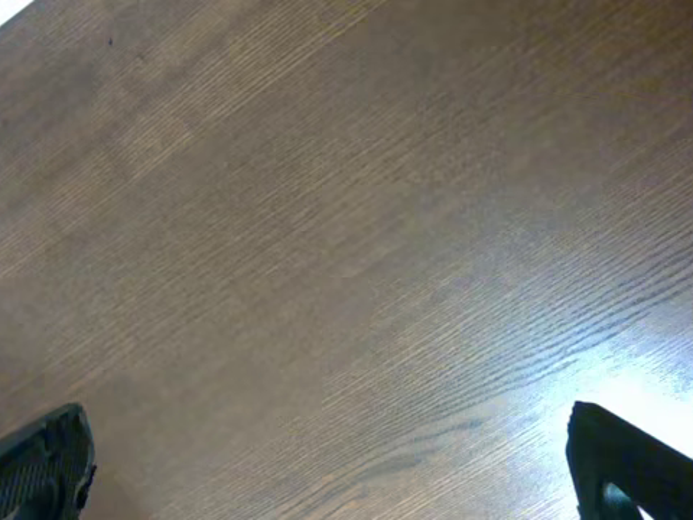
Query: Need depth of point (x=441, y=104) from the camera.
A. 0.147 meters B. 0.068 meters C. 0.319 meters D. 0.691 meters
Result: C
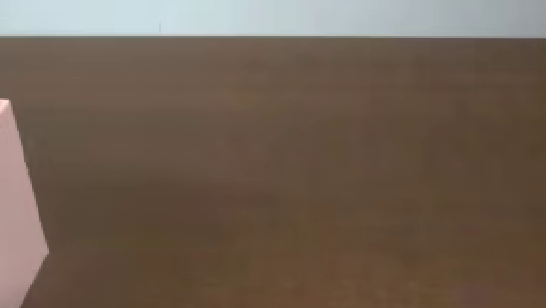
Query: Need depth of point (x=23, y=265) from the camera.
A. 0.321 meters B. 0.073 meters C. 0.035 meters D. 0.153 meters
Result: A
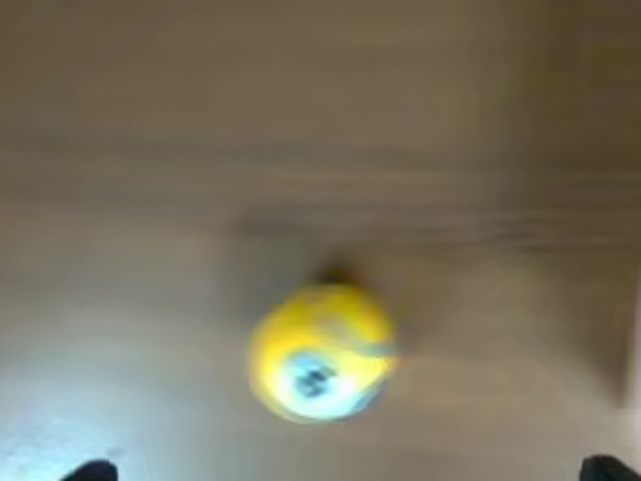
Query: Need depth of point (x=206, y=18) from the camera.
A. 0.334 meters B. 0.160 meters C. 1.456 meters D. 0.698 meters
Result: A
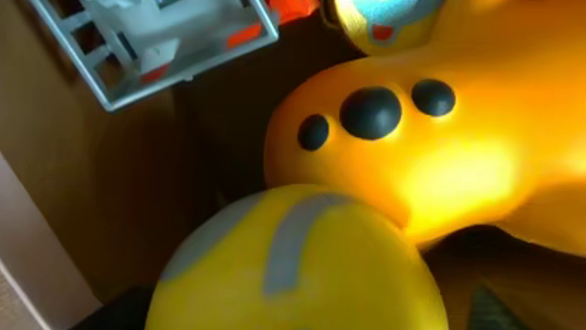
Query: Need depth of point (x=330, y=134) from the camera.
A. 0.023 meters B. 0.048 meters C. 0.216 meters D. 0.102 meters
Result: D
